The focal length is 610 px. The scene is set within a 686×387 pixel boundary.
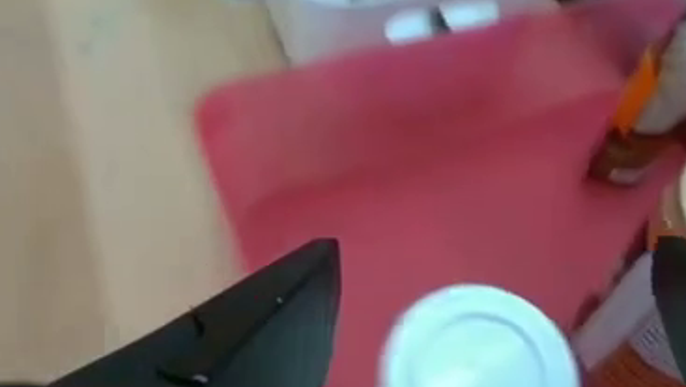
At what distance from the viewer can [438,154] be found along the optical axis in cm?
30.8

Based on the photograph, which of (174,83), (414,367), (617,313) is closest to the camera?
(414,367)

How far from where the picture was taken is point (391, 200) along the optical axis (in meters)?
0.292

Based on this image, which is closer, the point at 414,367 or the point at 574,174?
the point at 414,367

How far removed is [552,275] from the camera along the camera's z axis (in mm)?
270

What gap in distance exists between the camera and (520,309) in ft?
0.470

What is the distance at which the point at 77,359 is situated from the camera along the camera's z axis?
0.250 m

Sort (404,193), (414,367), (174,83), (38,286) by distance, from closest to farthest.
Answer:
(414,367) → (38,286) → (404,193) → (174,83)

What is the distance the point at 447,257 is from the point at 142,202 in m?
0.140

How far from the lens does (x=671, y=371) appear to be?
0.180 meters

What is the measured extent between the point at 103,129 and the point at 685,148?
304 mm

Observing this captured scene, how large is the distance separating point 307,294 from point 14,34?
1.074ft

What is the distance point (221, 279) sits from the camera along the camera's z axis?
0.269 meters

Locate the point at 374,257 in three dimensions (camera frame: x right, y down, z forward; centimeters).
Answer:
(1.5, 2.8, 27.5)

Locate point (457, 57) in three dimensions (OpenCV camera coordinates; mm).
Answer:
(54, -64, 278)

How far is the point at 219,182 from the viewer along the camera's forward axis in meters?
0.249

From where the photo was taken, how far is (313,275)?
92mm

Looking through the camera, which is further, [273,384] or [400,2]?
[400,2]

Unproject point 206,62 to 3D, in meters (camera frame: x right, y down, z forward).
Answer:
(-0.073, -0.072, 0.343)

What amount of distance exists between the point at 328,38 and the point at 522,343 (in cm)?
17.5

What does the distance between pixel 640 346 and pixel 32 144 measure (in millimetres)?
279

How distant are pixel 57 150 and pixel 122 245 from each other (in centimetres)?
6.5
